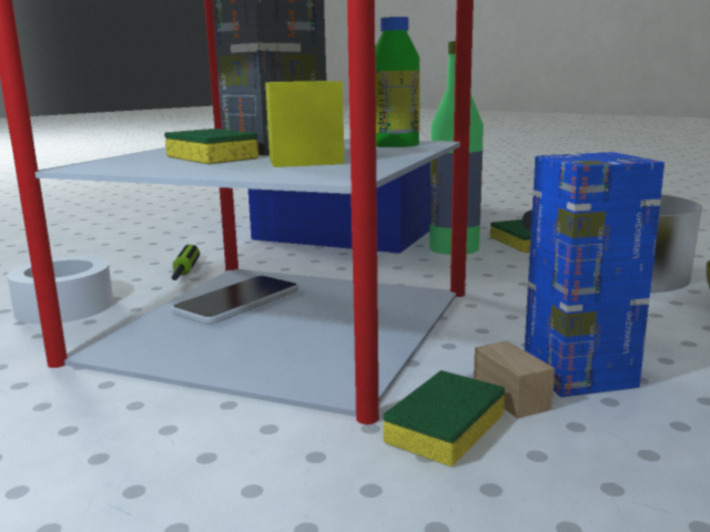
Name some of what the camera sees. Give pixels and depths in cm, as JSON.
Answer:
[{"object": "block", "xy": [516, 377], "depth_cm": 51.4}, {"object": "phone", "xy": [234, 299], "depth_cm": 76.7}, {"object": "sponge", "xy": [211, 145], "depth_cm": 60.2}]

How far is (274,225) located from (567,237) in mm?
625

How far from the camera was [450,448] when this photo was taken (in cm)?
45.4

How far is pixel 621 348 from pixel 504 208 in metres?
0.769

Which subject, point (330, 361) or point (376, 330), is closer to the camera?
point (376, 330)

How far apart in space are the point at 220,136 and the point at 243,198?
2.807 ft

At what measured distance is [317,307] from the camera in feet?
2.494

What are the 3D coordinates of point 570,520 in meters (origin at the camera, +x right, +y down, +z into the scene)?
(0.131, 0.155, 0.403)

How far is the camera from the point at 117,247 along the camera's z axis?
106.3 cm

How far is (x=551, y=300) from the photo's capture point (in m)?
0.553

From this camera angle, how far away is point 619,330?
1.791ft

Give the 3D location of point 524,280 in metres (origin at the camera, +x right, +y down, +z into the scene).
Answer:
(0.218, 0.019, 0.857)

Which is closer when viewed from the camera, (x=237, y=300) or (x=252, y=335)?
(x=252, y=335)

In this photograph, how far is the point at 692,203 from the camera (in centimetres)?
85.2

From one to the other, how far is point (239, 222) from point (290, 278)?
39.4 centimetres

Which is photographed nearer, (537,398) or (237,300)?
(537,398)

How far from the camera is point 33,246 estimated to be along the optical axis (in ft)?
1.950

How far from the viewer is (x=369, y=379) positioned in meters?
0.506
